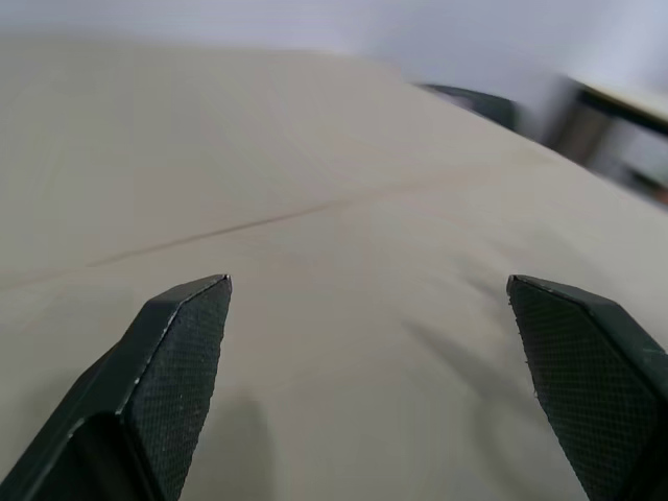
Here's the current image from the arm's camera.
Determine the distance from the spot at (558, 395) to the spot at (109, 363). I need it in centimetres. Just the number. 8.3
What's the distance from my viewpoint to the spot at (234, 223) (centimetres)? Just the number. 24.4
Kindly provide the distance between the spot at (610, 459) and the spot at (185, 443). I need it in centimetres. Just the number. 7.3
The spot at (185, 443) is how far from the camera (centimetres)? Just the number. 7.4
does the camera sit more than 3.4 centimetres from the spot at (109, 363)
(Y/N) Y
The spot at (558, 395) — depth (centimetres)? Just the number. 8.2
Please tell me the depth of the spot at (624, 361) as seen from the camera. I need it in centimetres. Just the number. 6.4
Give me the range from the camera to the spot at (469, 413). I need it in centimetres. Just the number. 17.4
